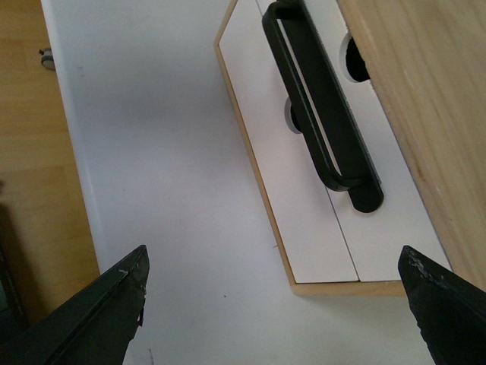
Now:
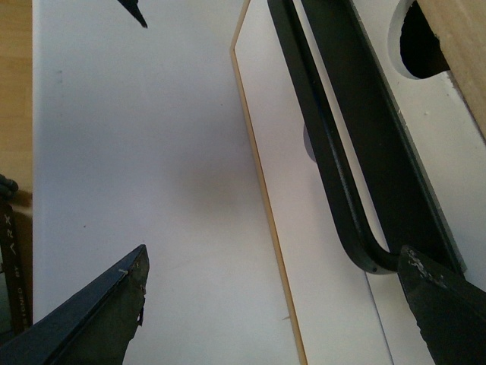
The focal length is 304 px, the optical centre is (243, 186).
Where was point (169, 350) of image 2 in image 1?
[198, 272]
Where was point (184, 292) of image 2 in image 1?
[202, 232]
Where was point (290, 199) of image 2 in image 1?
[275, 160]
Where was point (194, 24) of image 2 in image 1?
[182, 21]
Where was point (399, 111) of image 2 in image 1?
[346, 100]
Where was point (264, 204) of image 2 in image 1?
[252, 167]
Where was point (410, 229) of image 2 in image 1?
[354, 165]
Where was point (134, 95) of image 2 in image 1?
[143, 85]
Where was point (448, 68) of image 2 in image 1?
[369, 78]
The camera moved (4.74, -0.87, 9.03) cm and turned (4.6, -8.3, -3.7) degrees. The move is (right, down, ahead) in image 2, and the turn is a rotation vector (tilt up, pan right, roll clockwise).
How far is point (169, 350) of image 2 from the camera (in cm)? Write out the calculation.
Same point in image 1: (198, 272)
Lens distortion: small
With the camera's turn undone = (198, 272) rotated by (-4.6, 8.3, 3.7) degrees = (235, 296)
Disparity in x = 235 − 169 = 66 px
Pixels from centre = 235 − 243 = -8 px
Depth = (focal length × move right − pixels from centre × move ahead) / disparity = (304 × 4.74 − (-8) × 9.03) / 66 = (1440.96 − (-72.24)) / 66 = 1513.2 / 66 = 22.9 cm
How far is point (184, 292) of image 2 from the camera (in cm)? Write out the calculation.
Same point in image 1: (202, 232)
Lens distortion: small
With the camera's turn undone = (202, 232) rotated by (-4.6, 8.3, 3.7) degrees = (242, 255)
Disparity in x = 242 − 184 = 58 px
Pixels from centre = 242 − 243 = -1 px
Depth = (focal length × move right − pixels from centre × move ahead) / disparity = (304 × 4.74 − (-1) × 9.03) / 58 = (1440.96 − (-9.03)) / 58 = 1449.99 / 58 = 25.0 cm
